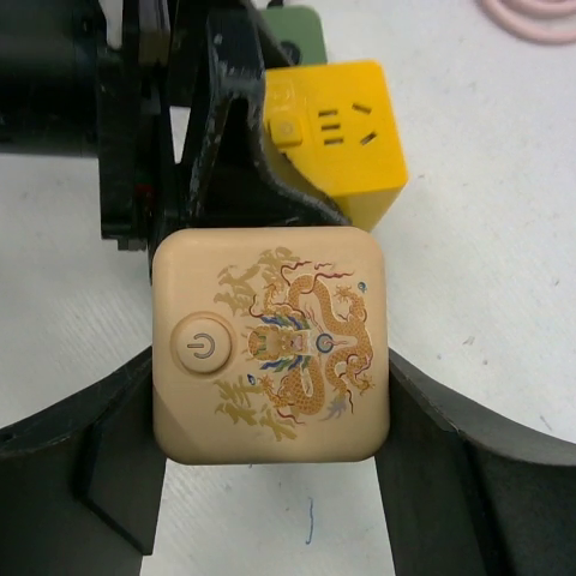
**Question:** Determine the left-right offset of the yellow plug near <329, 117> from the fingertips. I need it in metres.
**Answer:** For the yellow plug near <329, 117>: 0.022 metres to the right.

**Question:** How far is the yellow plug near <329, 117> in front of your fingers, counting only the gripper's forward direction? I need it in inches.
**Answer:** About 3.7 inches along the axis.

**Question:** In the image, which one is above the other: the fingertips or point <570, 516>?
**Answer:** The fingertips appear above point <570, 516> in the image.

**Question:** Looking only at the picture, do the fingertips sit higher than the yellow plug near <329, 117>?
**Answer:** No.

